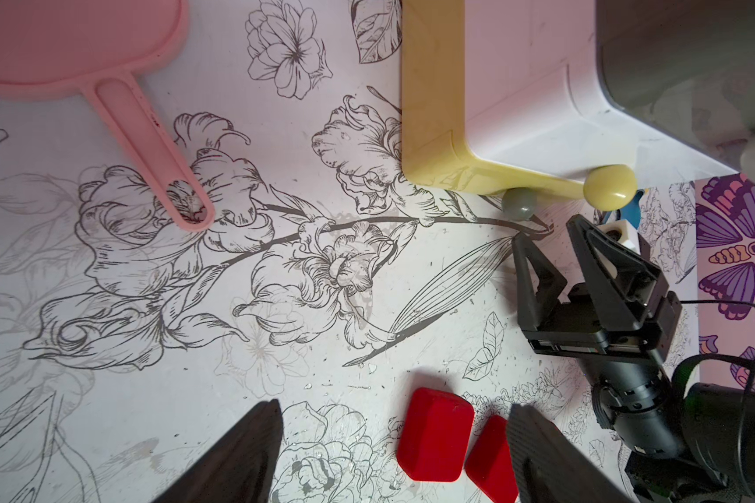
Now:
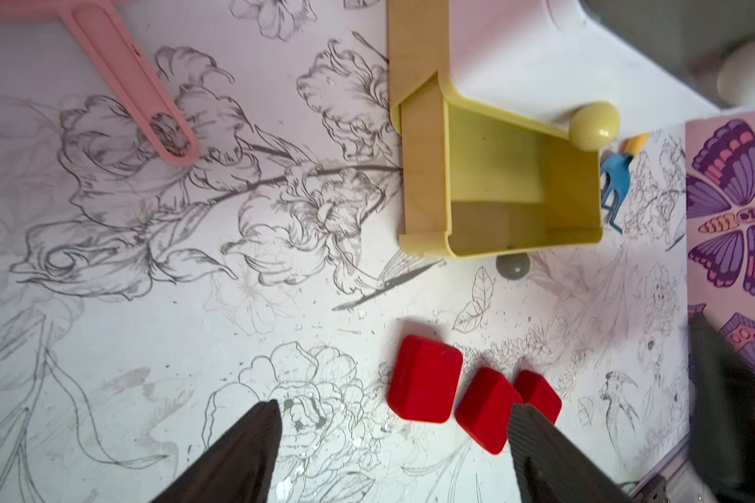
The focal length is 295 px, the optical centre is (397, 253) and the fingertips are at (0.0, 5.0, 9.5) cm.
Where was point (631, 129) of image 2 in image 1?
[646, 183]
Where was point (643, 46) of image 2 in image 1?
[665, 128]
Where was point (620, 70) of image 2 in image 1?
[639, 142]
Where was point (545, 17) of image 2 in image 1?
[567, 102]
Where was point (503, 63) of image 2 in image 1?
[521, 136]
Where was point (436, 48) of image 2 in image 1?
[450, 108]
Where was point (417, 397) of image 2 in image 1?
[427, 451]
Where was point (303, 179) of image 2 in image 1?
[316, 235]
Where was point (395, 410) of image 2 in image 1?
[405, 467]
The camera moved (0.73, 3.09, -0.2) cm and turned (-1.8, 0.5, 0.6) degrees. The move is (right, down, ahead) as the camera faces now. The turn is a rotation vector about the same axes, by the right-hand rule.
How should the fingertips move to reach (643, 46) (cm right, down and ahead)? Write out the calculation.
In image 1: (665, 128)
Lens distortion: small
Corrected for the turn = (665, 128) rotated by (1.8, -0.5, -0.6) degrees = (663, 115)
Shift in y = 115 - 46 = 69 px
Pixels from centre = 115 - 253 = -138 px
Depth = (focal length × move down - pixels from centre × move ahead) / shift = (295 × 3.09 - (-138) × (-0.2)) / 69 = (911.55 - 27.6) / 69 = 883.95 / 69 = 12.8 cm
Right of the camera ≈ 10.7 cm
Down from the camera ≈ -8.4 cm
Offset = (right, down, depth) - fingertips = (10.7, -8.4, 12.8) - (0.0, 5.0, 9.5) = (10.7, -13.4, 3.3) cm
Between the fingers? no
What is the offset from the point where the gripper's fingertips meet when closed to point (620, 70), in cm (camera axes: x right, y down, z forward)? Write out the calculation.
In image 1: (639, 142)
Lens distortion: small
Corrected for the turn = (639, 142) rotated by (1.8, -0.5, -0.6) degrees = (636, 130)
Shift in y = 130 - 70 = 60 px
Pixels from centre = 130 - 253 = -123 px
Depth = (focal length × move down - pixels from centre × move ahead) / shift = (295 × 3.09 - (-123) × (-0.2)) / 60 = (911.55 - 24.6) / 60 = 886.95 / 60 = 14.8 cm
Right of the camera ≈ 11.2 cm
Down from the camera ≈ -8.6 cm
Offset = (right, down, depth) - fingertips = (11.2, -8.6, 14.8) - (0.0, 5.0, 9.5) = (11.2, -13.6, 5.3) cm
Between the fingers? no
